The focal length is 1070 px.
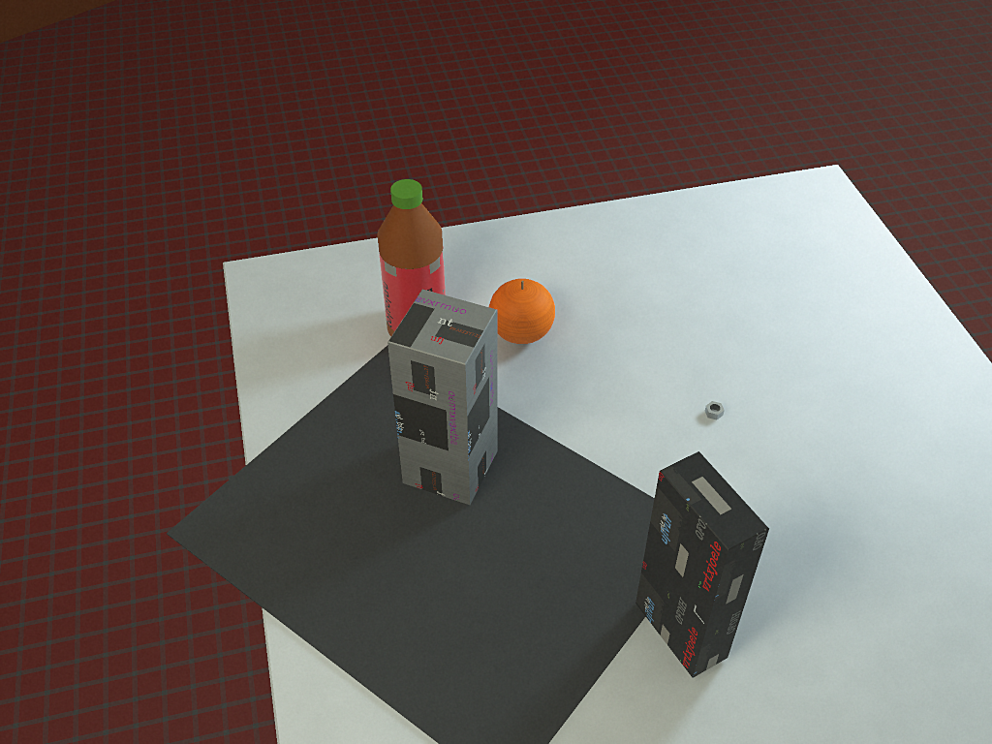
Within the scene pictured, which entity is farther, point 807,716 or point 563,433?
point 563,433

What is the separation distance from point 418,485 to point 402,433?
2.85 inches

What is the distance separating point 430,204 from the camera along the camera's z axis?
98.14 inches

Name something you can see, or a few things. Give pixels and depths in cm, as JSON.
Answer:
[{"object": "box", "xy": [446, 394], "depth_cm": 89.3}, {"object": "bottle", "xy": [409, 252], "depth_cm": 104.6}]

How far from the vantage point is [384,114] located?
9.001 feet

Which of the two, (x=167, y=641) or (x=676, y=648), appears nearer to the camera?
(x=676, y=648)

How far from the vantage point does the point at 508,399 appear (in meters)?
1.089

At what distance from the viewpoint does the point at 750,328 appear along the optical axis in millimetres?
1158

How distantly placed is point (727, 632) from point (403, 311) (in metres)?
0.464

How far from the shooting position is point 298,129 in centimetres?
270.0

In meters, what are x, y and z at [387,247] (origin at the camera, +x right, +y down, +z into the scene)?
(-0.107, -0.122, 1.052)

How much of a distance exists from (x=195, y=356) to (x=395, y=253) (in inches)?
48.27

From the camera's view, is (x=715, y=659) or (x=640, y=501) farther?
(x=640, y=501)

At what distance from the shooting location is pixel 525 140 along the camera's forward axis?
266.5 centimetres

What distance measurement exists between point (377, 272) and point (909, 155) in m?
1.857

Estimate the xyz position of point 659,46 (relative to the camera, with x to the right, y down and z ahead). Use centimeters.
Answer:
(45.2, -90.2, 296.9)

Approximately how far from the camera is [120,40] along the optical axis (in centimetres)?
299.4

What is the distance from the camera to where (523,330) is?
43.41 inches
